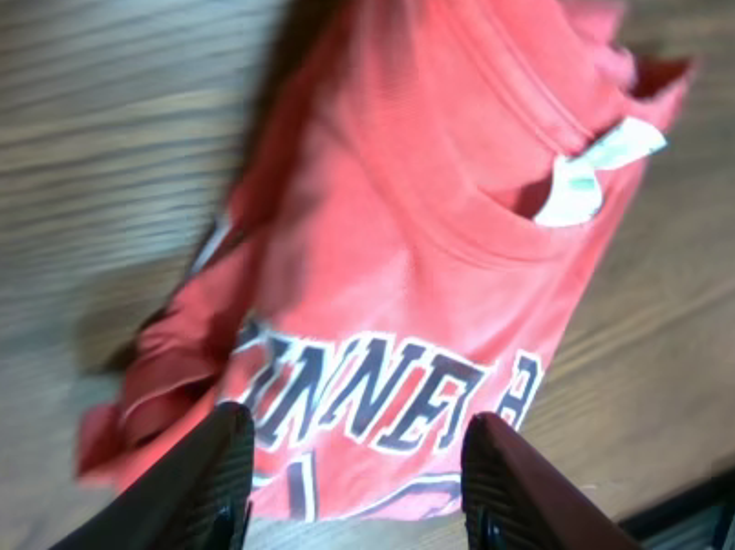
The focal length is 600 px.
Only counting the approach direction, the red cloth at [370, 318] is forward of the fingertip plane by 8.9 centimetres.
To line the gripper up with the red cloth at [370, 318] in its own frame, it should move 0.3 centimetres to the right and 4.1 centimetres down.
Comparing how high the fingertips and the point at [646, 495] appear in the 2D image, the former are higher.
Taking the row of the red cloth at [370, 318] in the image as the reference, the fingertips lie below it.
